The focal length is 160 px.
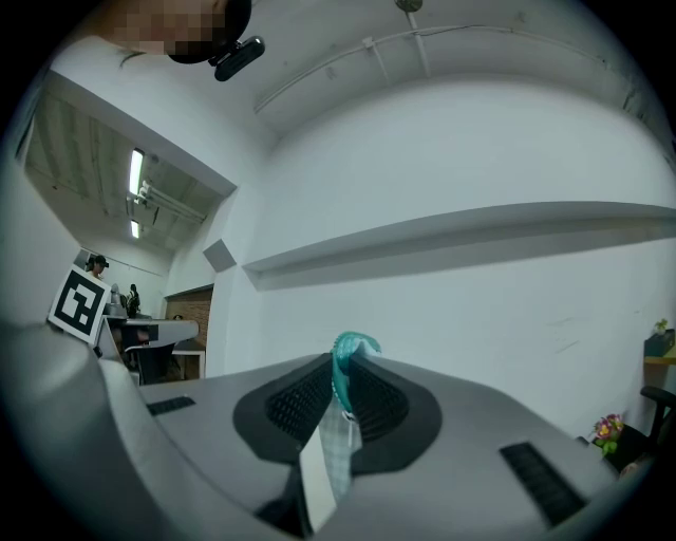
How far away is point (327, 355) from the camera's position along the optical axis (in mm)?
101

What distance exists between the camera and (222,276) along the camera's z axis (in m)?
1.086

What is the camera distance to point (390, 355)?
0.577 m

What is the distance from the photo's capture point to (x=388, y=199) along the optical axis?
600 millimetres

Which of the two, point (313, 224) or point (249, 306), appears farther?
point (249, 306)

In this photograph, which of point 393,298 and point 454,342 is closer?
point 454,342

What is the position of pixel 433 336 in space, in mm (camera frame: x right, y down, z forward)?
(348, 234, 524)

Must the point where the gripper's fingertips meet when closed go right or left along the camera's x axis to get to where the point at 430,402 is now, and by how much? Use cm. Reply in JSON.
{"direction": "right", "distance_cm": 4.2}

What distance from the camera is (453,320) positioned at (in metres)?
0.506

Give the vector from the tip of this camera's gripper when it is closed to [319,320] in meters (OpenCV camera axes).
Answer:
(-0.095, 0.181, 0.670)

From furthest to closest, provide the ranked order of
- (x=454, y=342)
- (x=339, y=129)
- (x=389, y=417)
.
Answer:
(x=339, y=129) > (x=454, y=342) > (x=389, y=417)

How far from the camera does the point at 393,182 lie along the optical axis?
2.007 ft

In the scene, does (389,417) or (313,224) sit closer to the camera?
(389,417)

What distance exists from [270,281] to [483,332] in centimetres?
116.9

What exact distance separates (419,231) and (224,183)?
1498 millimetres

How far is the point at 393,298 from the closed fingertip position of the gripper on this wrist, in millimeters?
583

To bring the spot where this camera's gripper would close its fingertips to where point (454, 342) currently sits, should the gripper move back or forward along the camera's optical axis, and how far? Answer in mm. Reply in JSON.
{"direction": "forward", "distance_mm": 374}

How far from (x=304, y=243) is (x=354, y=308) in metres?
0.382

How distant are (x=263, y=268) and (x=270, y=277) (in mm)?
83

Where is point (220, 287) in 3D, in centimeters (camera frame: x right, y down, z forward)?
(-91.4, 10.8, 105.4)

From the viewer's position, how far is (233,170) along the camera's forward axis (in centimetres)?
108.1

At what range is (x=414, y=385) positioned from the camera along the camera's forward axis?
0.061 meters

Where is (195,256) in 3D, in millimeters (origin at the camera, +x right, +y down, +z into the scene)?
(-2227, -273, 1975)

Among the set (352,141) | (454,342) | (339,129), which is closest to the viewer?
(454,342)

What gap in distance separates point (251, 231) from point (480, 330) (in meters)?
1.411

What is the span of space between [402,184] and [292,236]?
58.9cm

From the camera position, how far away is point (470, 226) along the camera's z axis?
524mm
